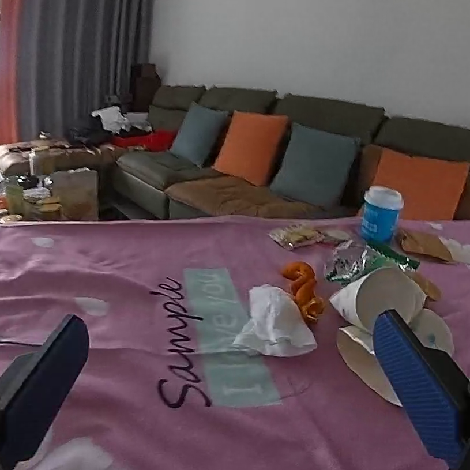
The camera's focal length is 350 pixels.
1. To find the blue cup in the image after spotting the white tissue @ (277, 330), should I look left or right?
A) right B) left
A
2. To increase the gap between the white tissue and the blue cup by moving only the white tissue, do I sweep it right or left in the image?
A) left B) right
A
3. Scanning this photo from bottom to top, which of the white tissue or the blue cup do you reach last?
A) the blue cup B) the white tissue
A
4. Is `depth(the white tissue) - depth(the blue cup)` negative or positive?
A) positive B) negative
B
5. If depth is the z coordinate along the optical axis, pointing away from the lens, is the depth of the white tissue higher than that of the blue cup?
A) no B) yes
A
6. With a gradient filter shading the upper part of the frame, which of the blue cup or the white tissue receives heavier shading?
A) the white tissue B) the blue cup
B
